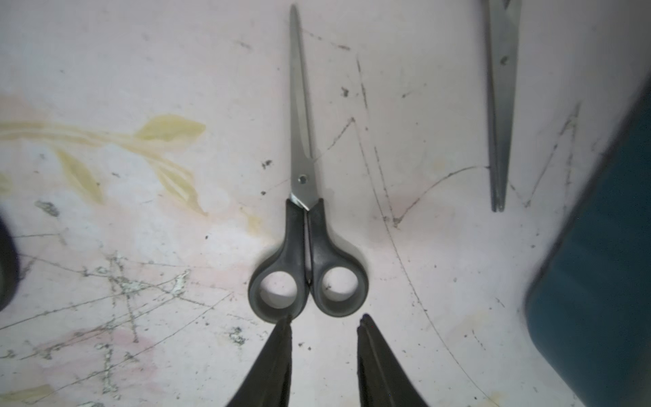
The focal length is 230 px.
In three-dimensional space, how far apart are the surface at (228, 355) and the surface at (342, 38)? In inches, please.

6.8 in

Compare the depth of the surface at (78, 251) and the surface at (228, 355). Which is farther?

the surface at (228, 355)

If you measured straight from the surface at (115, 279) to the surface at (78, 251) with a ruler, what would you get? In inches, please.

0.8 in

